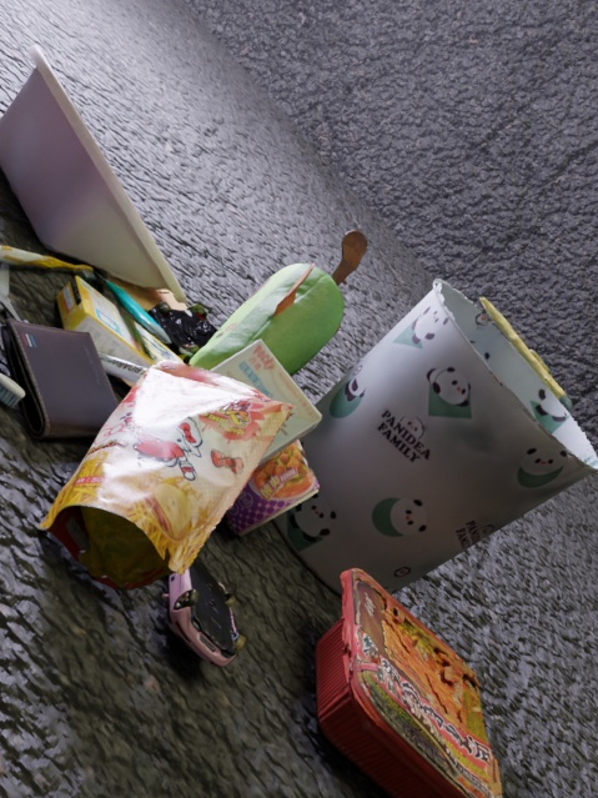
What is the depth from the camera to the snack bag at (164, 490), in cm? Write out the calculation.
Opposite edges: (225, 376), (93, 578)
Real size parallel to the image plane ≈ 17.4 cm
Apparent size = √((225 − 93)² + (578 − 376)²) = 241 px
Focal length ≈ 1150 px
Depth = focal length × real size ÷ apparent size = 1150 × 17.4 ÷ 241 = 83.0 cm
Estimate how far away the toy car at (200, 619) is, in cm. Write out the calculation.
Opposite edges: (169, 575), (238, 652)
Real size parallel to the image plane ≈ 7.4 cm
Apparent size = √((238 − 169)² + (652 − 575)²) = 103 px
Depth = focal length × real size ÷ apparent size = 1150 × 7.4 ÷ 103 = 82.6 cm
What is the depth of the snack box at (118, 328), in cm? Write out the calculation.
Opposite edges: (77, 277), (179, 363)
Real size parallel to the image plane ≈ 12.0 cm
Apparent size = √((179 − 77)² + (363 − 277)²) = 133 px
Depth = focal length × real size ÷ apparent size = 1150 × 12.0 ÷ 133 = 103.8 cm
